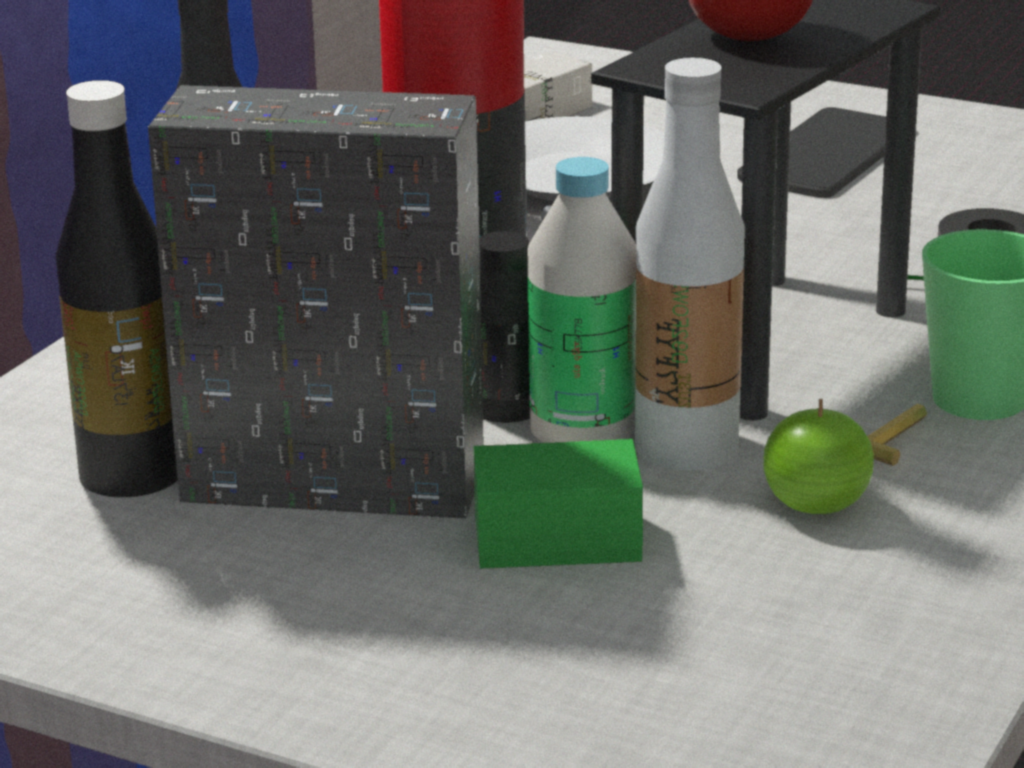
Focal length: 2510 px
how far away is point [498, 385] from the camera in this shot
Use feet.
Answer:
4.8
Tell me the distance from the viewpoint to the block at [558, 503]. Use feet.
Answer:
4.3
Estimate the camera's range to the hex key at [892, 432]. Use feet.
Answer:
4.8
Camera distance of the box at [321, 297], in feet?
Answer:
4.4
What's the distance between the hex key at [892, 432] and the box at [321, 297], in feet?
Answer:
1.2
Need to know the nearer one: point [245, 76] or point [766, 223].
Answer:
point [766, 223]
